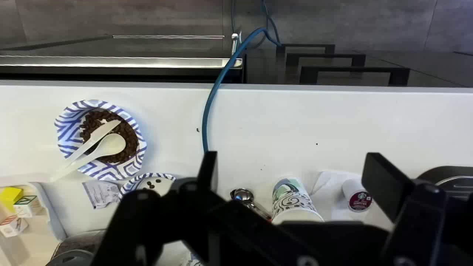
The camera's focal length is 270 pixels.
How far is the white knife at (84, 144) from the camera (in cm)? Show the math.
Physical span ~ 12.1 cm
Edge pixels: (64, 162), (115, 119)
Span in pixels = sqrt((115 - 64)**2 + (162 - 119)**2) = 67 px
Depth = focal length * physical span / span in pixels = 270 * 12.1 / 67 = 48.8 cm
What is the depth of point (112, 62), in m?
0.509
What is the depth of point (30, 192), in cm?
54.2
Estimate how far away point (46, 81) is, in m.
0.479
